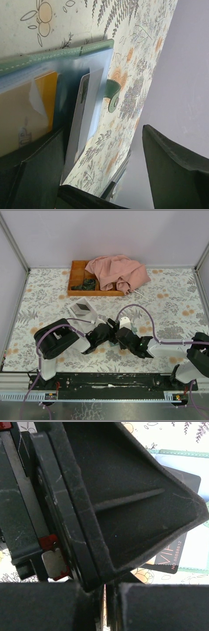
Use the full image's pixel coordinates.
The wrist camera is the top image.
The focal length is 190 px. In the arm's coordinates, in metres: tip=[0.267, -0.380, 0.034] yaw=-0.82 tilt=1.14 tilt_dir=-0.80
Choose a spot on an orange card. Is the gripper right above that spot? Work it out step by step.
Orange card: at (6, 124)
Where the gripper would land: (82, 118)
Gap right in the picture ≈ -0.051 m
Gap up in the picture ≈ 0.057 m (measured parallel to the ground, though from here the point appears below the landing spot)
Picture right, in the arm's axes = (cos(yaw), sin(yaw)) = (cos(-0.82), sin(-0.82)) = (0.682, -0.731)
Picture up, in the arm's axes = (-sin(yaw), cos(yaw)) = (0.731, 0.682)
Move = gap right * picture right + gap up * picture up = -0.051 * (0.682, -0.731) + 0.057 * (0.731, 0.682) = (0.007, 0.076) m
Goal = tip + move = (0.267, -0.380) + (0.007, 0.076) = (0.274, -0.304) m
Length of the move = sqrt(0.007^2 + 0.076^2) = 0.076 m
Lined up (within 0.02 m)? 0.076 >= 0.02, so no
